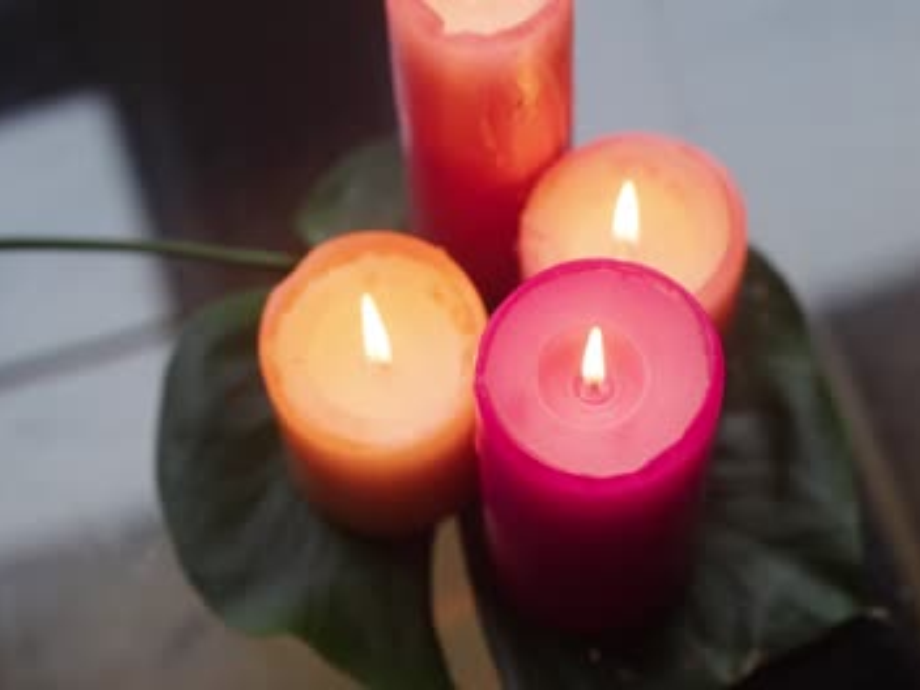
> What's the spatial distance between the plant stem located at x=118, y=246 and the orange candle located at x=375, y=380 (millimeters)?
114 mm.
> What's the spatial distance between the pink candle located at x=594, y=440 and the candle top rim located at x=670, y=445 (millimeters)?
22 mm.
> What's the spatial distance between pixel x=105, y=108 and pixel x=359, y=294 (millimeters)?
230 mm.
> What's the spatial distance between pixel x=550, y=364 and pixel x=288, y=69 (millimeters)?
276 mm.
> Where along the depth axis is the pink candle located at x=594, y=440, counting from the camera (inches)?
26.1 in.
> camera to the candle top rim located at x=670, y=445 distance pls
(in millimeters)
656 mm.
